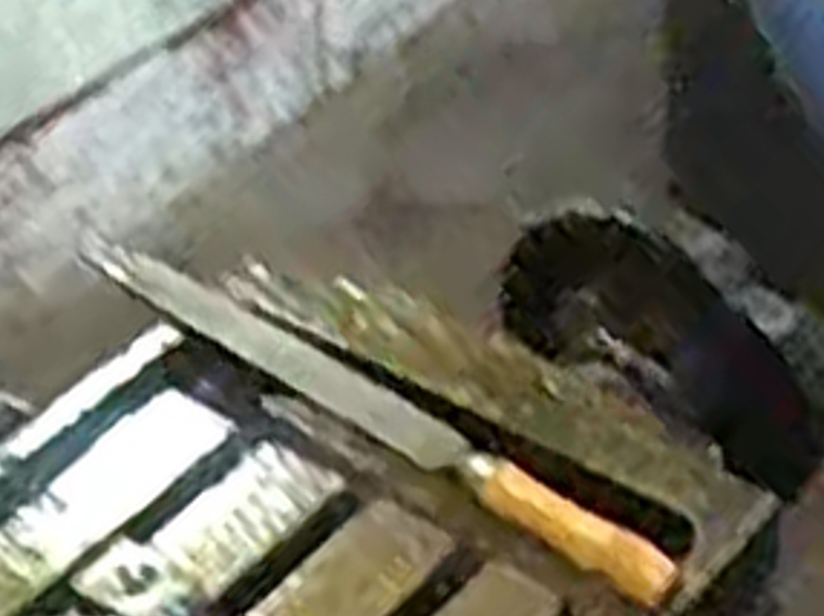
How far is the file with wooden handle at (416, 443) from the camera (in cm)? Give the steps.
Edges: (91, 236), (672, 594)
Real size ≈ 23.9 cm
Size in pixels = √((672 − 91)² + (594 − 236)²) = 682 px
Focal length ≈ 1930 px
Distance = focal length × real size ÷ size in pixels = 1930 × 23.9 ÷ 682 = 67.6 cm
